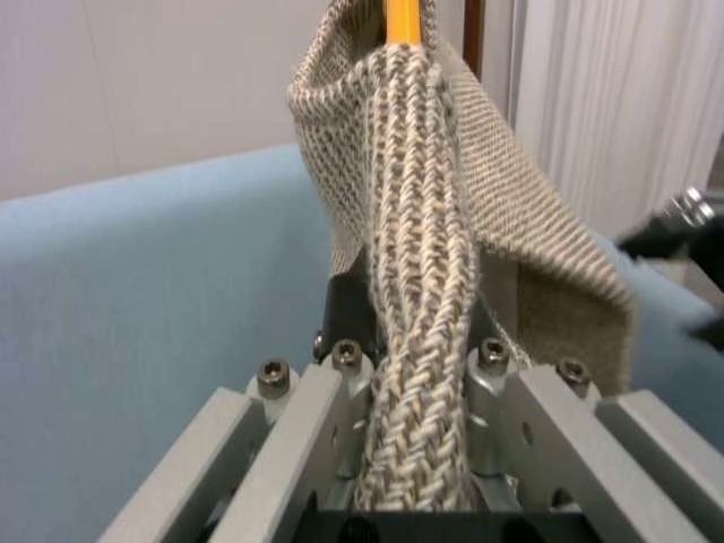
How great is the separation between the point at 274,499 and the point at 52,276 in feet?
1.495

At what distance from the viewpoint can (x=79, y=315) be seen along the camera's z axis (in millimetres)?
410

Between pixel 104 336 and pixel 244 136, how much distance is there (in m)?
0.336

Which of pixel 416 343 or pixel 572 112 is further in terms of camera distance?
pixel 572 112

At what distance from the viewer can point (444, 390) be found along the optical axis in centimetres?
9.1

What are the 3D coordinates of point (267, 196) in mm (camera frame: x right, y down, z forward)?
(-133, -84, 541)

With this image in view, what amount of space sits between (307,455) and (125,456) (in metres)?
0.512

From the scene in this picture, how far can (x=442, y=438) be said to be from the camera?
8.8cm

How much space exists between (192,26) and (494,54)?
0.865 m

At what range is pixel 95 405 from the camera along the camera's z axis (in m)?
0.433

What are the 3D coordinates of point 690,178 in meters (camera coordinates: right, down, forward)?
(0.813, -0.172, 0.885)

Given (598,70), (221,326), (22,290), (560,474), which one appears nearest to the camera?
(560,474)

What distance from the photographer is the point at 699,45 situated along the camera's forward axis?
812 millimetres

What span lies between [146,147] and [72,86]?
10.0 cm

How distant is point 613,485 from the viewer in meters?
0.060

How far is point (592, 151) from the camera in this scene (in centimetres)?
102.1

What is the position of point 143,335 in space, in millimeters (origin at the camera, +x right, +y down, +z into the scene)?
(-268, 59, 456)

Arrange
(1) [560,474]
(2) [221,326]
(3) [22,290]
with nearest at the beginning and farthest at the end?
(1) [560,474]
(3) [22,290]
(2) [221,326]

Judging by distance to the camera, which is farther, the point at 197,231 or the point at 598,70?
the point at 598,70

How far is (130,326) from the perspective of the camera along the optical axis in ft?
1.459

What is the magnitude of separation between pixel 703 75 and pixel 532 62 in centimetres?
38.4

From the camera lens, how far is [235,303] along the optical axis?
20.80 inches
